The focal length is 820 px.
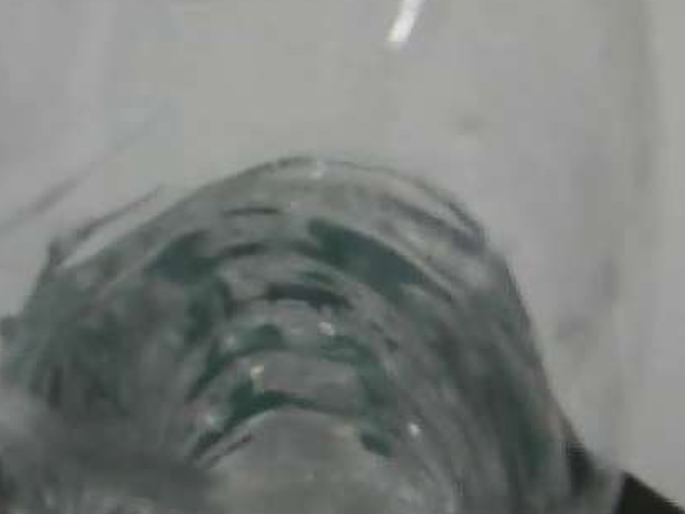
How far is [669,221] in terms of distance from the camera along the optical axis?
0.774 feet

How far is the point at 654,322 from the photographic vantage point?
0.207m

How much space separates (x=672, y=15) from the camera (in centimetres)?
32.7

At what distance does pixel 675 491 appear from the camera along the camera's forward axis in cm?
17.4
